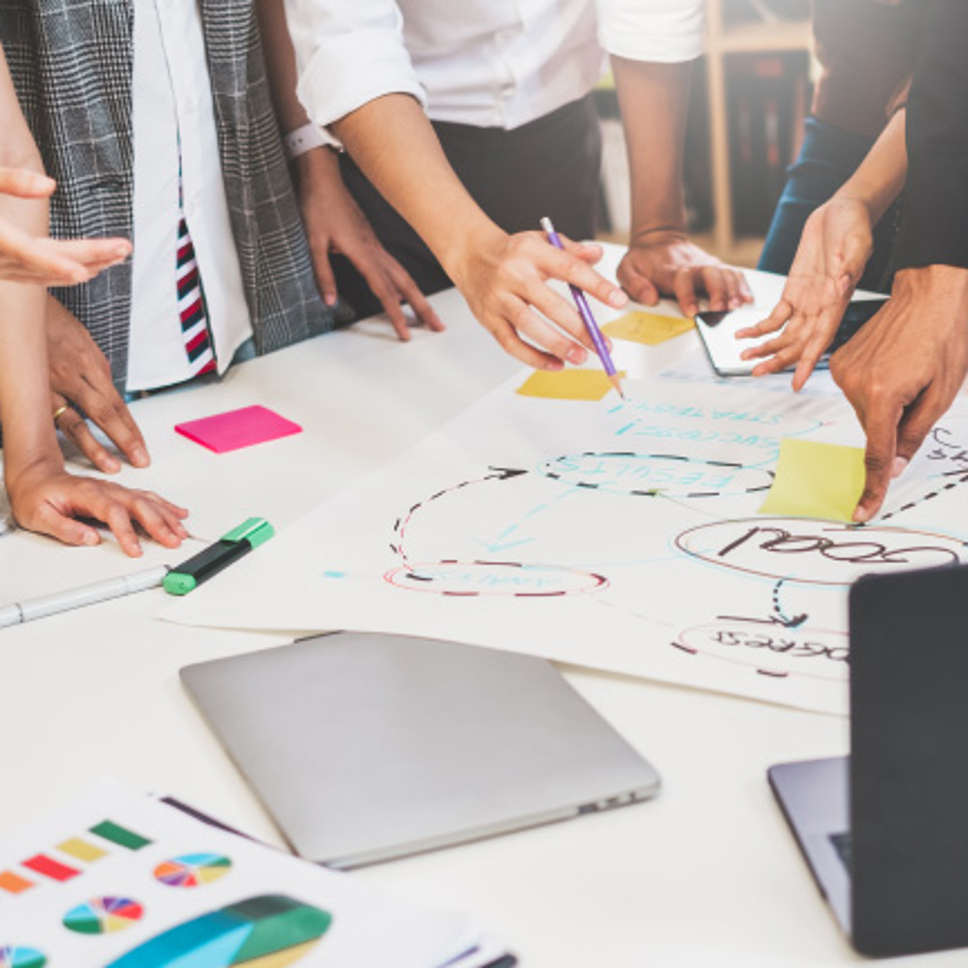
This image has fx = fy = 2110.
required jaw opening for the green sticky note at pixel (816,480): 7 cm
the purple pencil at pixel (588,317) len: 15 cm
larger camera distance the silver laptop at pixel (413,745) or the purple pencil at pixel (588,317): the purple pencil
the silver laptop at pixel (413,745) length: 28 cm
